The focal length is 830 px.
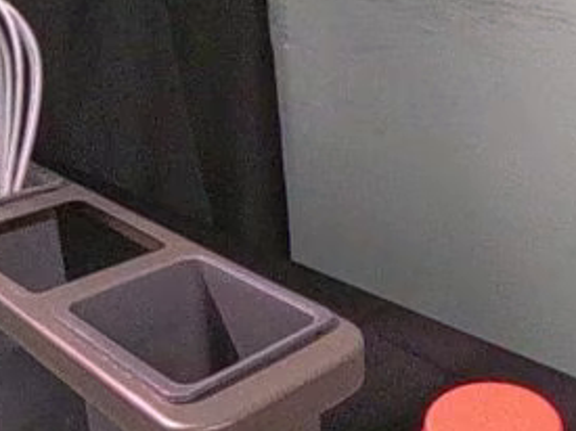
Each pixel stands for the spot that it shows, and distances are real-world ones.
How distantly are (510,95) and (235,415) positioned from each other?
0.65m

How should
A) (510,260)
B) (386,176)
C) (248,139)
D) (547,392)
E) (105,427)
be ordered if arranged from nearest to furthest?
(105,427), (547,392), (510,260), (386,176), (248,139)

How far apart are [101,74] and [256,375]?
0.82 meters

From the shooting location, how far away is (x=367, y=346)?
1.669ft

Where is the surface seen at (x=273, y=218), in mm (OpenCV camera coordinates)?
(-16, 3, 1080)

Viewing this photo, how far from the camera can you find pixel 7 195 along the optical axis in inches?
12.59

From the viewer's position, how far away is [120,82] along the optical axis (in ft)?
3.25

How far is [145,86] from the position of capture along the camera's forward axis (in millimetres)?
1007

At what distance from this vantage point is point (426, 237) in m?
0.94

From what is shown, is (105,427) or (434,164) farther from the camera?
(434,164)

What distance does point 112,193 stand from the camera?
30.07 inches

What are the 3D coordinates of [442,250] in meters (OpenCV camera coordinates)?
(0.175, 0.039, 0.922)

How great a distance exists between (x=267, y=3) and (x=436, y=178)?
0.992 feet

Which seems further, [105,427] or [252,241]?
[252,241]

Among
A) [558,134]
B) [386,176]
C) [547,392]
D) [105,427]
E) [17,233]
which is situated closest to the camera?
[105,427]

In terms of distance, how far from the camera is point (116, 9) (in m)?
0.96

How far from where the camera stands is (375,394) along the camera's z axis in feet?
1.54

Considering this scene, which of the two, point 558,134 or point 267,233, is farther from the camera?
point 267,233

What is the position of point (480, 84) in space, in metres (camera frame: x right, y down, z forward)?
(0.193, -0.131, 0.805)

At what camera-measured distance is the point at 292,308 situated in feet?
0.77

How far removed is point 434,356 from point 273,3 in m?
0.61

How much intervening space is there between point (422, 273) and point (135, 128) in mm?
383
